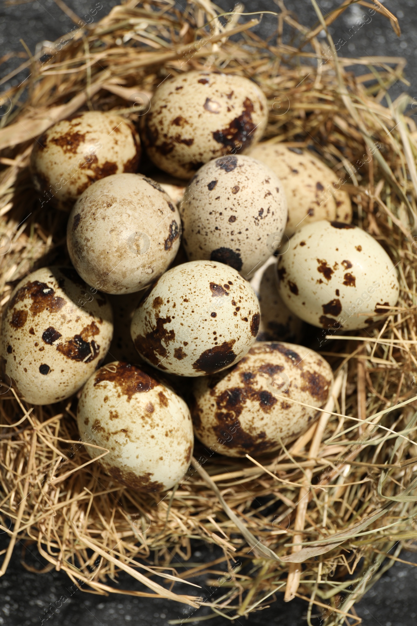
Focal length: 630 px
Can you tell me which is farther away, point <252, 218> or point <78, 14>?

Point <78, 14>.

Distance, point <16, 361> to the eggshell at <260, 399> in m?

0.053 metres.

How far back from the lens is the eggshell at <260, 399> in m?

0.136 metres.

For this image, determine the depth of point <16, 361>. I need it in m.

0.134 metres.

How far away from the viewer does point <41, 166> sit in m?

0.144 metres.

